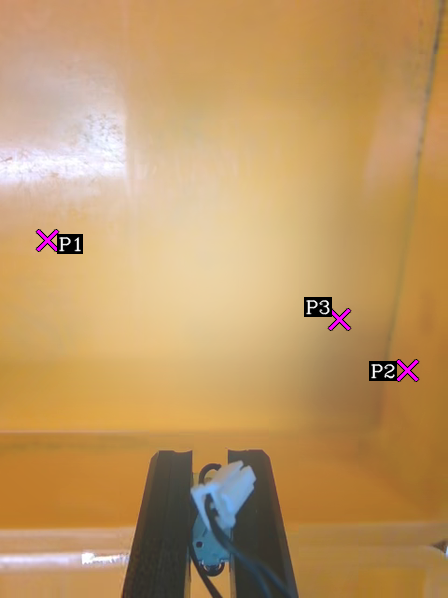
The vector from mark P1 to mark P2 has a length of 8.5 inches.
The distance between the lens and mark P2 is 8.3 inches.
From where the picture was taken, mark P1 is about 7.9 inches away.
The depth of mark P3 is 8.6 inches.
